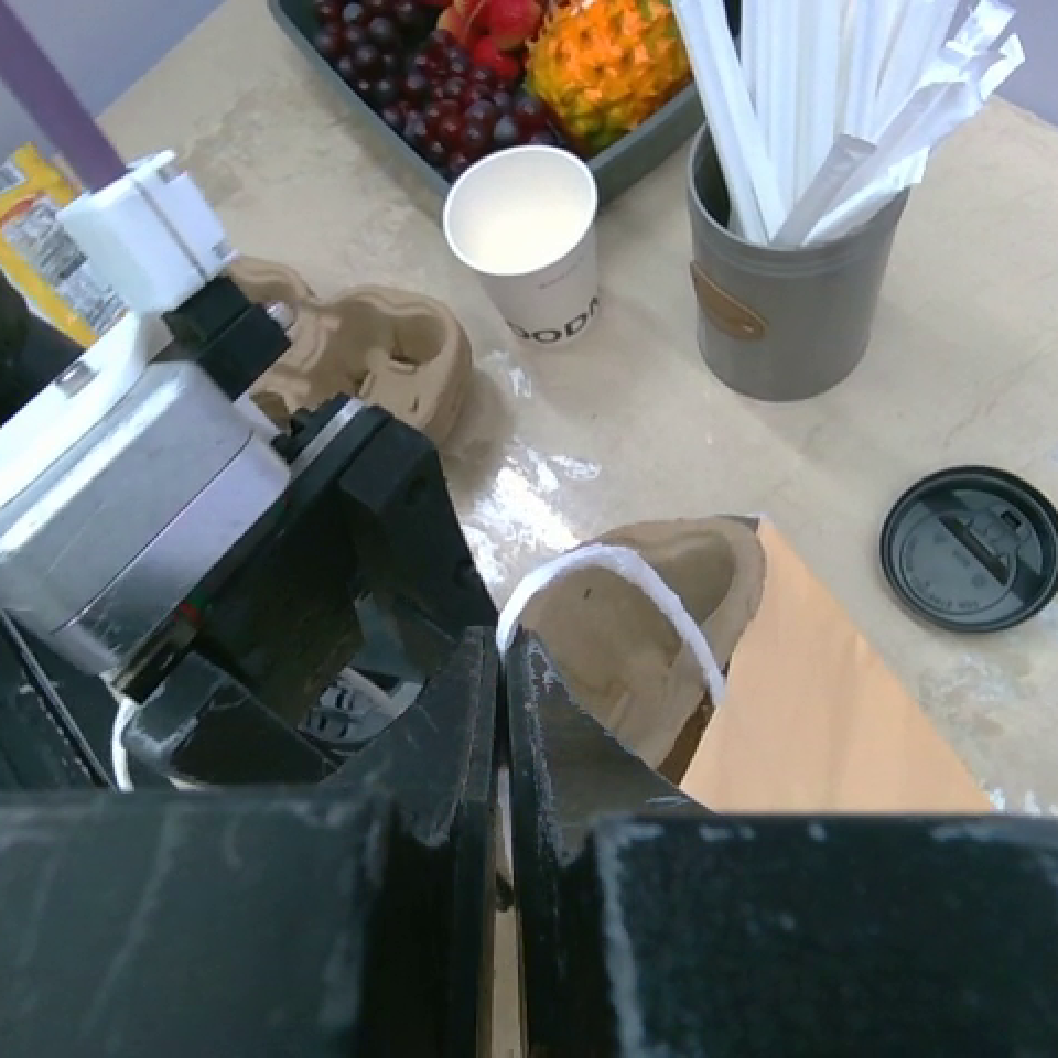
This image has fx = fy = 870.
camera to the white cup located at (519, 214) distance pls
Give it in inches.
The camera is 20.4 inches from the white cup located at (519, 214).
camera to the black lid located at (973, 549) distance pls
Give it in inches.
The camera is 18.8 inches from the black lid located at (973, 549).
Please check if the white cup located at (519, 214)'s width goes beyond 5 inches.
no
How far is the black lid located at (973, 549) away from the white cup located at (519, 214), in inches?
About 12.8 inches.
